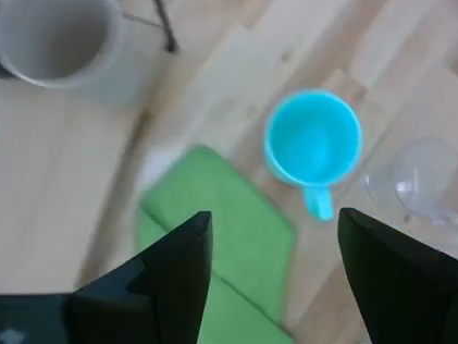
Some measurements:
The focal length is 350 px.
To bring the white mug at (60, 45) to the bright blue mug at (314, 129), is the motion to the right or to the left in the image?
[A] right [B] left
Answer:
[A] right
down or up in the image to keep the gripper away from the white mug at (60, 45)?
[A] down [B] up
Answer:
[A] down
To bring the bright blue mug at (314, 129) over to the white mug at (60, 45), does the robot need to move it down or up in the image?
[A] up [B] down
Answer:
[A] up
